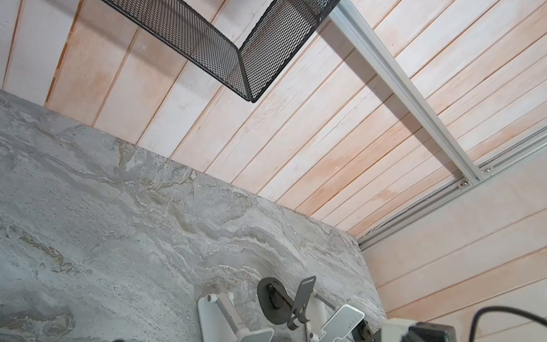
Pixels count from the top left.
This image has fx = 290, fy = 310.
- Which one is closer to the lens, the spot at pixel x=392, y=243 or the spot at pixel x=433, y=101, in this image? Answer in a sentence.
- Pretty sure it's the spot at pixel x=433, y=101.
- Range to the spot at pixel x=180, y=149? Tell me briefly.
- About 54.8 centimeters.
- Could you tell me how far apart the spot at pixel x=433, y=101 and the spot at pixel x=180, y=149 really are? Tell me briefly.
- Roughly 52.4 centimeters.
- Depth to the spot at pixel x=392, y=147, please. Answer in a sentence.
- The camera is 69.3 centimeters from the spot at pixel x=392, y=147.
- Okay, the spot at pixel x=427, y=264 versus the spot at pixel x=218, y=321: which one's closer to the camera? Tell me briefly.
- Closer: the spot at pixel x=218, y=321
